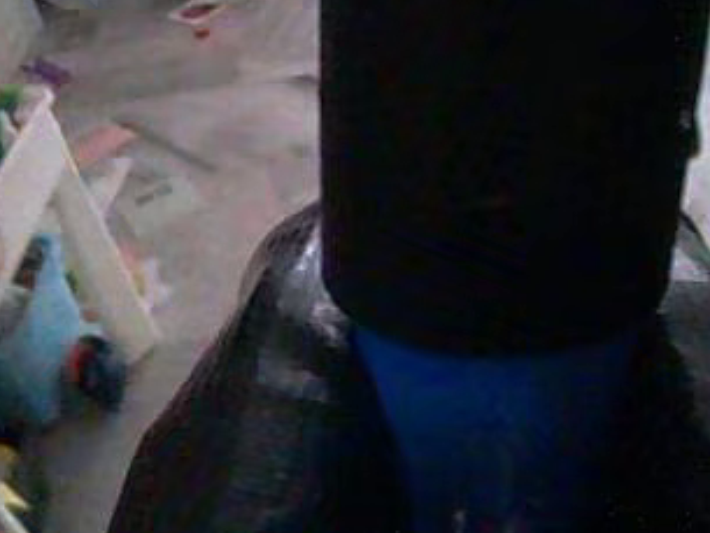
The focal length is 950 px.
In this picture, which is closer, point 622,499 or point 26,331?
point 622,499

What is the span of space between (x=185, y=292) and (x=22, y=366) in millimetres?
189

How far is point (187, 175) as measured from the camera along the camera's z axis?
1.128 meters

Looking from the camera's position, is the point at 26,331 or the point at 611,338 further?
the point at 26,331

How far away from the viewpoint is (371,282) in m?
0.062

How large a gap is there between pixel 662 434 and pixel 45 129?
0.814 meters

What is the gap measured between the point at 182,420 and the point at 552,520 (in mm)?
27

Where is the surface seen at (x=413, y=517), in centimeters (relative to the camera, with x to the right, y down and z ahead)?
(0.4, 1.8, 6.9)

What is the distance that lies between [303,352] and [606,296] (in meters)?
0.020

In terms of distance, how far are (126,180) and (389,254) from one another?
113.0cm

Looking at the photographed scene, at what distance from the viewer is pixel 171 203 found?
43.24 inches

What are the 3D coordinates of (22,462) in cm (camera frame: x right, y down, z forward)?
(-28.6, 16.7, 83.5)

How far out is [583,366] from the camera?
62 millimetres

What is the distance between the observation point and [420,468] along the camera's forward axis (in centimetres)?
6.6

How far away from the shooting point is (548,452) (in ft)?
0.214

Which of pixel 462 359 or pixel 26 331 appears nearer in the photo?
pixel 462 359

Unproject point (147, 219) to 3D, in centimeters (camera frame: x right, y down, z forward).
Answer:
(-23.6, -5.4, 108.7)

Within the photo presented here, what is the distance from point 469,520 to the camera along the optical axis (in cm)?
6.8

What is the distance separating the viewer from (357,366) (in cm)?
6.4

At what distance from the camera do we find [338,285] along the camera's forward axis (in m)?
0.065
